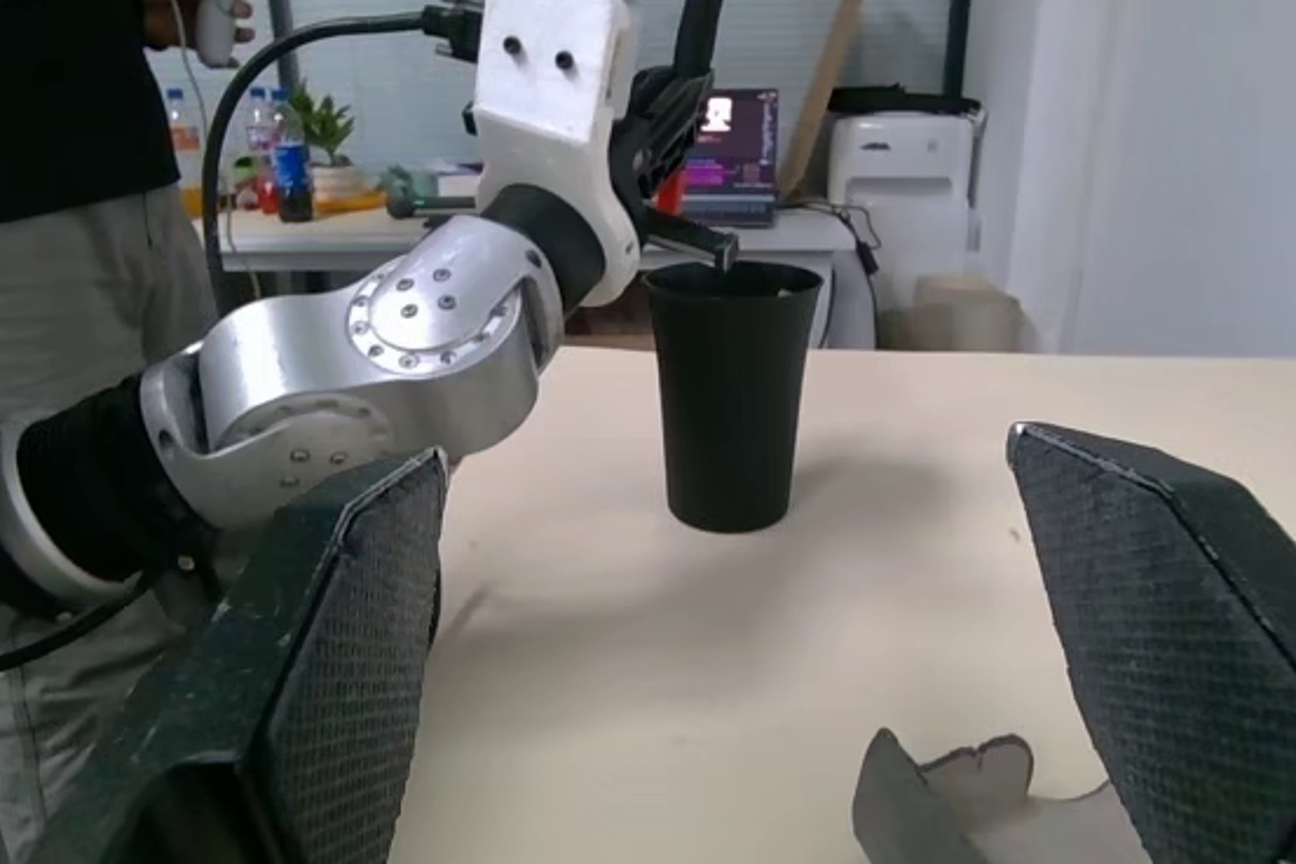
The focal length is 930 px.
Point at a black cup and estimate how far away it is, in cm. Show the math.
Location: (746, 490)
Edge pixels: (661, 400), (799, 395)
Span in pixels = √((799 − 661)² + (400 − 395)²) = 138 px
Actual span ≈ 6.2 cm
Distance = focal length × actual span ÷ span in pixels = 930 × 6.2 ÷ 138 = 41.8 cm
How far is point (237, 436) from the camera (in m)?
0.26
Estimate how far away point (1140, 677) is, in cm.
7.6
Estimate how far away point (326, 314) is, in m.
0.28
